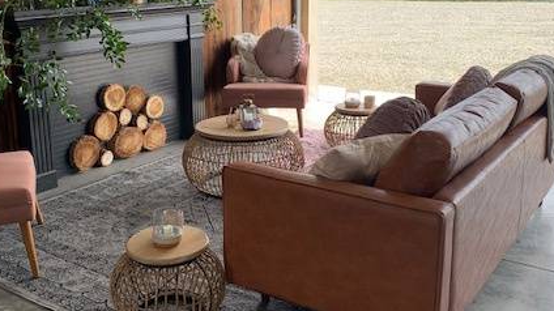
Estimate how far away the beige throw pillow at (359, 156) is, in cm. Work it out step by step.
Edge pixels: (309, 171), (409, 134)
Actual span ≈ 36.5 cm
Span in pixels = sqrt((409 - 309)^2 + (171 - 134)^2) = 107 px
Focal length ≈ 610 px
Distance = focal length * actual span / span in pixels = 610 * 36.5 / 107 = 208.1 cm
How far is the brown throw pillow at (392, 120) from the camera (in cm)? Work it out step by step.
Edge pixels: (363, 123), (430, 116)
Actual span ≈ 27.4 cm
Span in pixels = sqrt((430 - 363)^2 + (123 - 116)^2) = 67 px
Distance = focal length * actual span / span in pixels = 610 * 27.4 / 67 = 249.5 cm
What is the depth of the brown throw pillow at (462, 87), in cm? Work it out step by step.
Edge pixels: (434, 108), (492, 76)
Actual span ≈ 32.1 cm
Span in pixels = sqrt((492 - 434)^2 + (108 - 76)^2) = 66 px
Distance = focal length * actual span / span in pixels = 610 * 32.1 / 66 = 296.7 cm
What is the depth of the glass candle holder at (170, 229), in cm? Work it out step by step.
Edge pixels: (168, 208), (168, 247)
Actual span ≈ 14.4 cm
Span in pixels = 247 - 208 = 39 px
Distance = focal length * actual span / span in pixels = 610 * 14.4 / 39 = 225.2 cm
